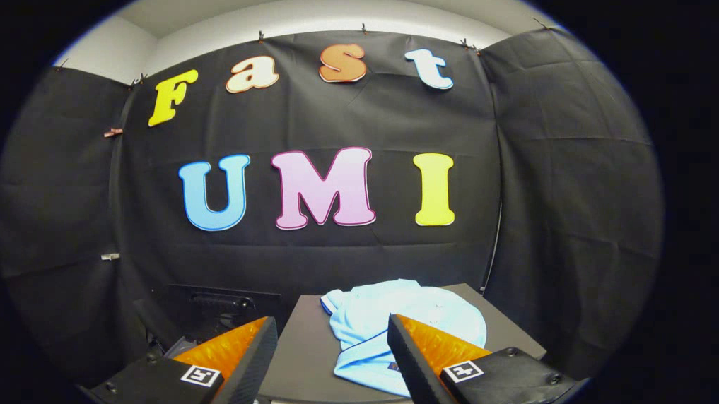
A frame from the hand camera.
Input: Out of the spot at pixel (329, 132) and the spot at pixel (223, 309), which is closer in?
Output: the spot at pixel (223, 309)
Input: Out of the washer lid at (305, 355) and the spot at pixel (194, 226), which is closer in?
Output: the washer lid at (305, 355)
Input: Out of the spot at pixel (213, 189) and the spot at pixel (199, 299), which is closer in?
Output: the spot at pixel (199, 299)
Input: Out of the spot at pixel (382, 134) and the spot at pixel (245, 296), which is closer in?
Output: the spot at pixel (245, 296)
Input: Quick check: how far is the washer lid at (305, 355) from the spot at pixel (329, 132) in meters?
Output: 0.763m
